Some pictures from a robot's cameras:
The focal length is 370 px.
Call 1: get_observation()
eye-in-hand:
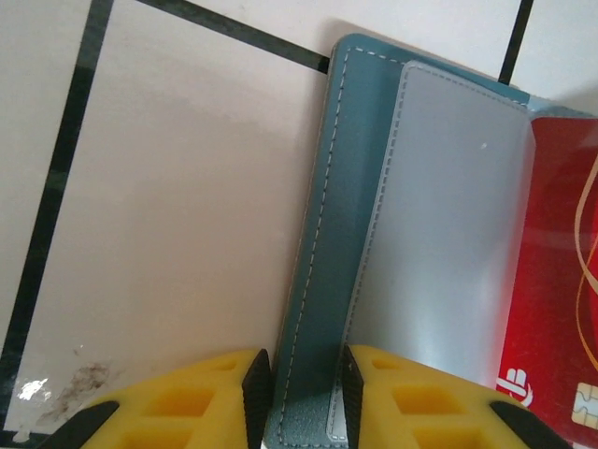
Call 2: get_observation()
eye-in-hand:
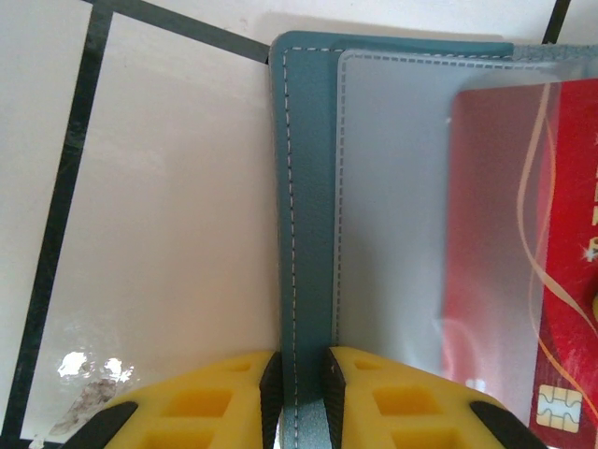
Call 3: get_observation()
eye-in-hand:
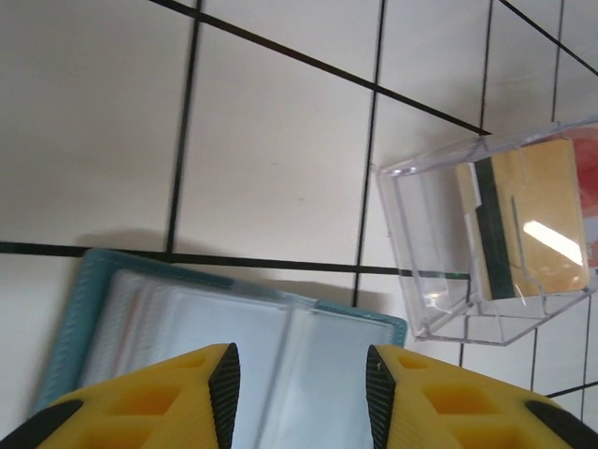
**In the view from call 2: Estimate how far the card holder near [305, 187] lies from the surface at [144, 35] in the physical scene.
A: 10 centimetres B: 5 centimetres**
B

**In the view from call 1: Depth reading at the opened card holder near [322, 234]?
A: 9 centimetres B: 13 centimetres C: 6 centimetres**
A

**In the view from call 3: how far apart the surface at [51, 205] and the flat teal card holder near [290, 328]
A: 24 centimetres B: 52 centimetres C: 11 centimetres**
C

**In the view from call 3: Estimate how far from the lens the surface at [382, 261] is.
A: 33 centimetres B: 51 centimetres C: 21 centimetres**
C

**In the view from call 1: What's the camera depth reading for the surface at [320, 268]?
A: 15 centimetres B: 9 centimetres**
B

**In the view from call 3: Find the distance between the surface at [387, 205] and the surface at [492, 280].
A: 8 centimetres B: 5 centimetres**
A

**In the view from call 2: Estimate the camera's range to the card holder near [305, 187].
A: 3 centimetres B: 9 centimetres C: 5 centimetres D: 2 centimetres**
B

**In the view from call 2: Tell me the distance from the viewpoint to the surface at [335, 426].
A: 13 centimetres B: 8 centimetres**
B

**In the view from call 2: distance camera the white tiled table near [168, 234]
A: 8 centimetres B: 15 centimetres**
A

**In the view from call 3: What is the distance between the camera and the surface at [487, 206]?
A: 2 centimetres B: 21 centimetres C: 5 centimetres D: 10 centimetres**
B

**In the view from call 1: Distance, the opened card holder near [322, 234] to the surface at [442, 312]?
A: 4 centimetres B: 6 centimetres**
A

